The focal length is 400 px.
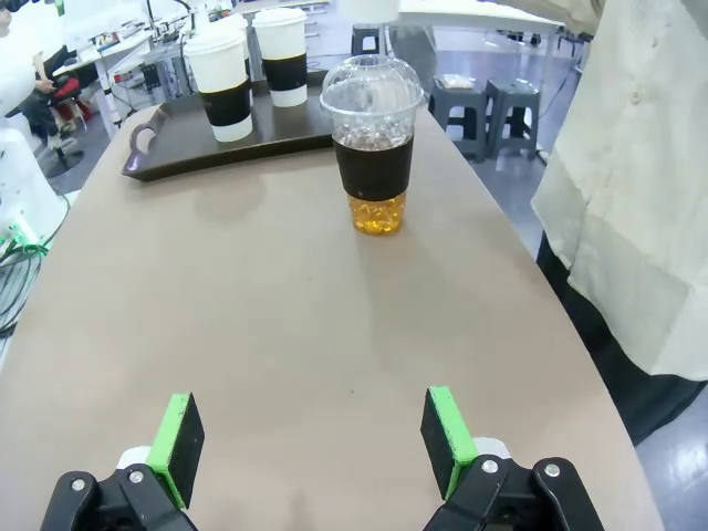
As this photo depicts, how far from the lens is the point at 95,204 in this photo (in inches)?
20.17

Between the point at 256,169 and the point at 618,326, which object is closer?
the point at 618,326

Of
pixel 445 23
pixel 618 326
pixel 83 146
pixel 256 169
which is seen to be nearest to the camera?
pixel 618 326

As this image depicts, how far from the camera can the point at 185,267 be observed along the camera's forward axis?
1.329ft

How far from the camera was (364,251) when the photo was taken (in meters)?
0.405

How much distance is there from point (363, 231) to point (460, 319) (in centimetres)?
14.5

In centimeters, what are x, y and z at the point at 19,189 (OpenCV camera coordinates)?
(-67.8, -17.4, 59.4)

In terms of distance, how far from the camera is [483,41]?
13.146ft

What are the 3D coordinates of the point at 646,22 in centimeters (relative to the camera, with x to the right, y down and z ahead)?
(26.3, -22.8, 23.6)

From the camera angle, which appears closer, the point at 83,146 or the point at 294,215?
the point at 294,215

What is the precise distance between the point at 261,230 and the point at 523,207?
1.634 metres

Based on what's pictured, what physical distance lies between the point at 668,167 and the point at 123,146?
81.4 cm

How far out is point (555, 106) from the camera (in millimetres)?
2663

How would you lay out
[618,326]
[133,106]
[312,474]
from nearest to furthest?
1. [312,474]
2. [618,326]
3. [133,106]

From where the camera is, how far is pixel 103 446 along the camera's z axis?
0.266 metres

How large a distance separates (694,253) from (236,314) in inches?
16.28

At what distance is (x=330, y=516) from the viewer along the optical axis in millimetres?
233

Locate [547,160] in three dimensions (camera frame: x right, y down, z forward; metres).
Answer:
(1.079, -0.641, 2.002)

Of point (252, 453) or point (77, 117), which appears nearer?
point (252, 453)

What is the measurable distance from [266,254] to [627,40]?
1.396 feet

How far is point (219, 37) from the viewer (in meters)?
0.457

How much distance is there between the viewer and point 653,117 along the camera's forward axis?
0.863 ft

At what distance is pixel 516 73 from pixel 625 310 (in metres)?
3.666
